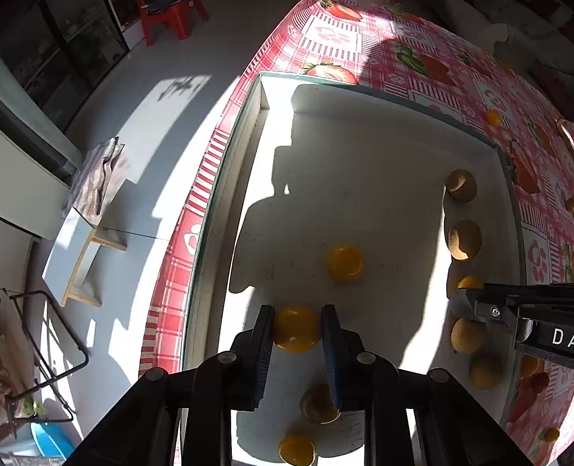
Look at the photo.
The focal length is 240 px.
Along the camera's viewing axis, point <419, 129> is 6.2 inches out.
Along the camera's viewing axis, point <422, 397> is 2.2 inches out.
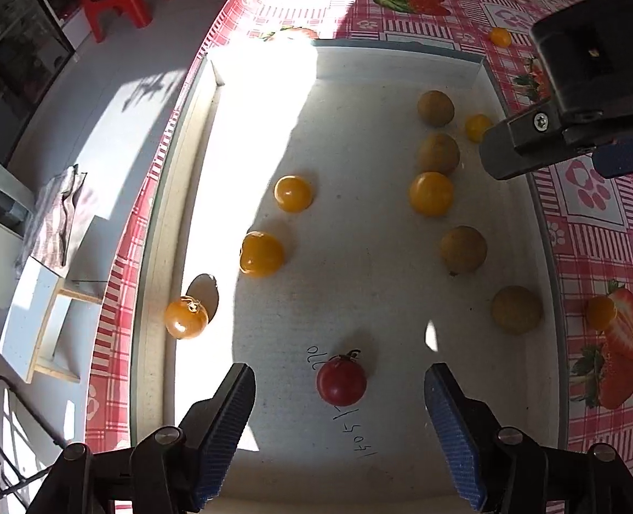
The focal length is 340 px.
Along the camera's viewing axis, point <334, 150> is 8.0 inches out.
Along the camera's viewing axis, point <378, 283> is 6.8 inches out.
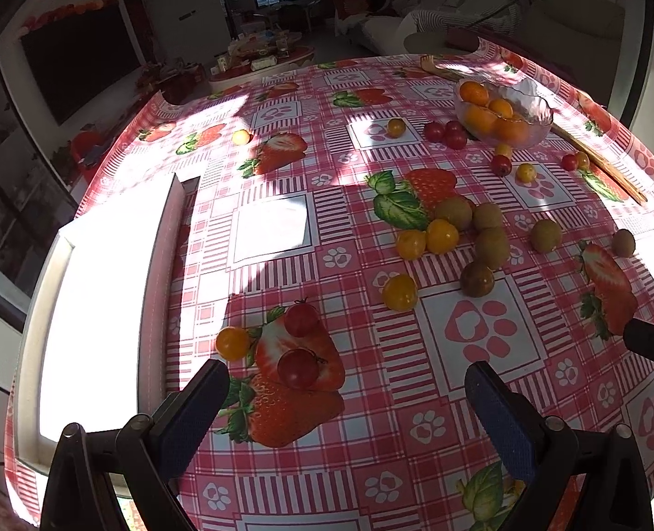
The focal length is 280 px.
Along the camera's viewing axis, point <352, 91> is 15.2 inches out.
Along the camera's viewing axis, point <350, 80> is 16.6 inches out.
